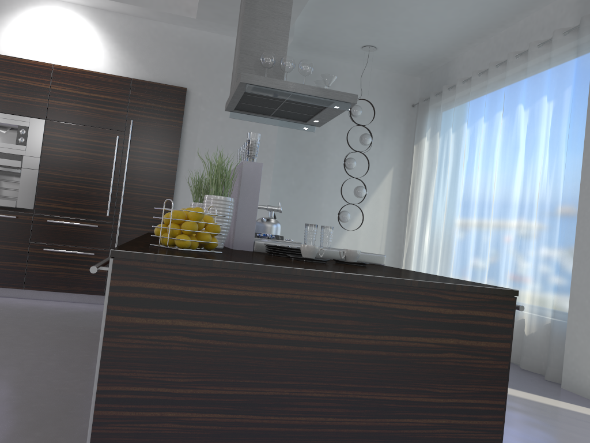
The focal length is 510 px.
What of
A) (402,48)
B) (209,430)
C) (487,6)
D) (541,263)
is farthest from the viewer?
(402,48)

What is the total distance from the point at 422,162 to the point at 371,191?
2.63 ft

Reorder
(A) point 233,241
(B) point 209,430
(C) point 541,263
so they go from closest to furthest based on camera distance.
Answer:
(B) point 209,430 < (A) point 233,241 < (C) point 541,263

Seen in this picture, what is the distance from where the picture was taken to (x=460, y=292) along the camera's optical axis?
1.63 metres

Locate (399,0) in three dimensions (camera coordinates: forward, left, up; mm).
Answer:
(5263, -1077, 2270)

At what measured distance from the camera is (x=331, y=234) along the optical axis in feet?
9.14

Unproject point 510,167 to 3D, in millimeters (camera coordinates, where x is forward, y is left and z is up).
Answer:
(5165, -2181, 545)

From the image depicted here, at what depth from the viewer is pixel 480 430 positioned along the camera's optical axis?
64.7 inches

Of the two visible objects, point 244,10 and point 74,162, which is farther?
point 74,162

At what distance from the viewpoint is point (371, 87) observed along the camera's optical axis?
7.31 metres

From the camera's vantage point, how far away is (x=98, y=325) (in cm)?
448

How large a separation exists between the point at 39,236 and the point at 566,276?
5.08 meters

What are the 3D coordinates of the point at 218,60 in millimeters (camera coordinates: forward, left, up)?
(5915, 884, 1857)

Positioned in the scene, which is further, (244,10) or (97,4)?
(97,4)

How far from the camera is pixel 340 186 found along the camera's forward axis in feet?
23.6

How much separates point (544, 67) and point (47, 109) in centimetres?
504

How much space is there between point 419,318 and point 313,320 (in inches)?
13.6

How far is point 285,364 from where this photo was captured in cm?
149

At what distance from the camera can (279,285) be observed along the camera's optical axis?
148 centimetres

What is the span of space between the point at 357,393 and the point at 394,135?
6246 mm

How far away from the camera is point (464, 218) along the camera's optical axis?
5822 mm

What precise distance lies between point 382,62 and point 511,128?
95.5 inches

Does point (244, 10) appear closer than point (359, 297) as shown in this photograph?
No
